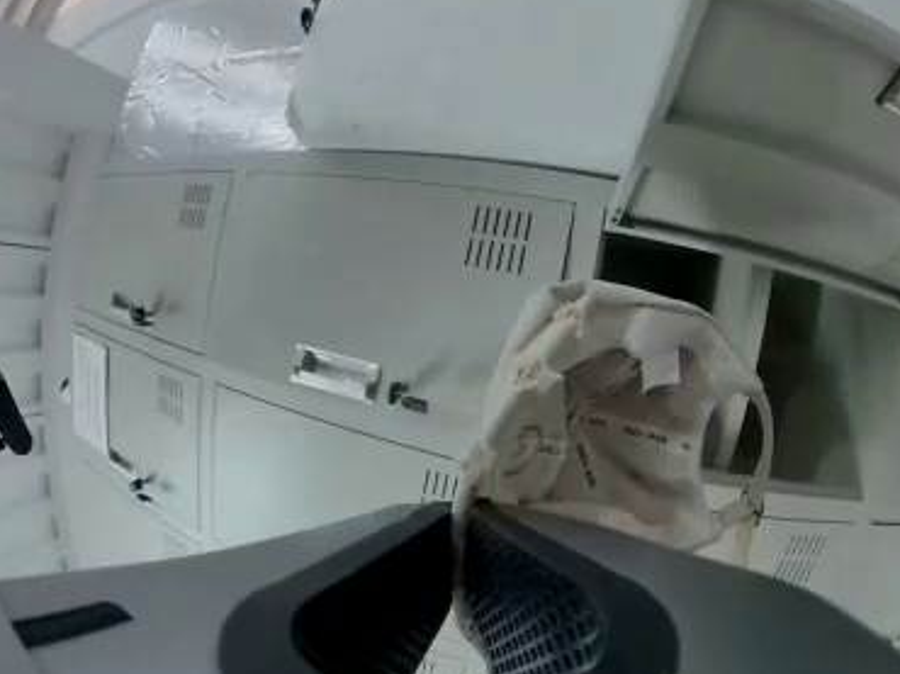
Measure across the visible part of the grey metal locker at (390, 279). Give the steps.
Actual span ≈ 24.3 cm
Opposite edges: (378, 402), (401, 182)
Span in the image = √((401 − 378)² + (402 − 182)²) = 221 px
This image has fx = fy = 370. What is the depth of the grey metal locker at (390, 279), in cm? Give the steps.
Depth = focal length × actual span ÷ span in the image = 370 × 24.3 ÷ 221 = 40.7 cm
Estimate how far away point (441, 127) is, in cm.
33.6
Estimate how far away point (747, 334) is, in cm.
37.9
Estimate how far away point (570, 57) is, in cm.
30.8
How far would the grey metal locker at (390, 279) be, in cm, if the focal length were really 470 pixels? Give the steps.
Depth = focal length × actual span ÷ span in the image = 470 × 24.3 ÷ 221 = 51.7 cm
